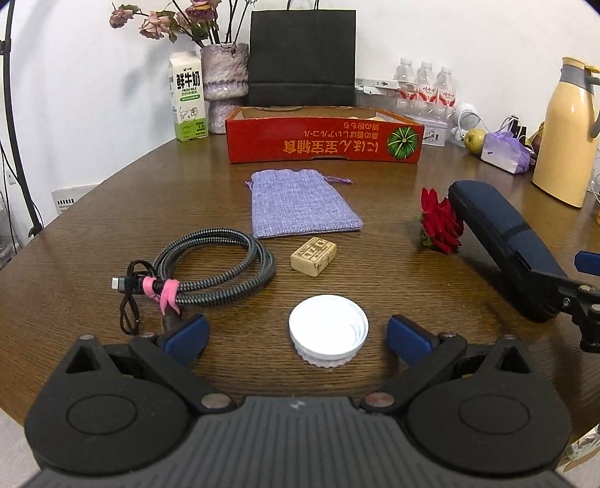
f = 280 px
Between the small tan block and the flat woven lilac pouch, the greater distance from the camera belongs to the flat woven lilac pouch.
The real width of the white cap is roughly 41 mm.
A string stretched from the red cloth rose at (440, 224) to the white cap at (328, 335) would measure 138 mm.
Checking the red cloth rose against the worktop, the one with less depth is the red cloth rose.
